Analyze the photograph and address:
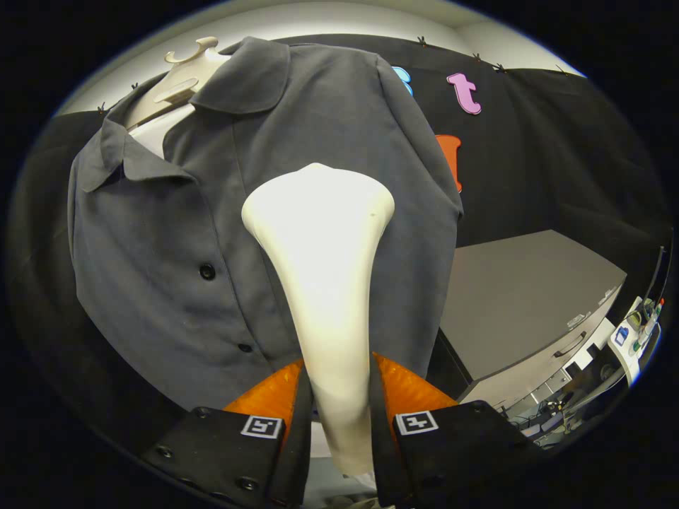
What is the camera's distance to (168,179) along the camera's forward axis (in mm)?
158

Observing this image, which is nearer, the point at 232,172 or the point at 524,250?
the point at 232,172

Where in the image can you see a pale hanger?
(185, 78)

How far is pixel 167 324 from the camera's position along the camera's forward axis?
19.8 cm

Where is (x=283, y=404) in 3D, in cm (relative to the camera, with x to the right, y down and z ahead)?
(-2.5, 7.6, 8.0)

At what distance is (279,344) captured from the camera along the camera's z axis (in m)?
0.234

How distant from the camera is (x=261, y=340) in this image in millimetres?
228

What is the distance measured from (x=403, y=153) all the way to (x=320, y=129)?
0.082 meters

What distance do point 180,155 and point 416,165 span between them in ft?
0.725

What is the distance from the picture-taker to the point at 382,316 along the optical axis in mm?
244

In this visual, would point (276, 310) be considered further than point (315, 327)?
Yes

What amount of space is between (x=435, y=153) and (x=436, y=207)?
62 mm

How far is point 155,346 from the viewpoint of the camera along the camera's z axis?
0.198 metres

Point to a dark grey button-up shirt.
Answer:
[163,234]

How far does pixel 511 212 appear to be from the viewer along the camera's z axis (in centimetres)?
108.1

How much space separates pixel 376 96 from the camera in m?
0.178

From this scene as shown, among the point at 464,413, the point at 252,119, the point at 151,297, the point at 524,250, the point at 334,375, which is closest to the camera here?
the point at 464,413

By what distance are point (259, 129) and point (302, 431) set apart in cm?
23.5

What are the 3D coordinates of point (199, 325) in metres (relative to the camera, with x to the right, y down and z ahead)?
(-0.153, 0.088, 0.210)

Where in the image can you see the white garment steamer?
[322, 240]
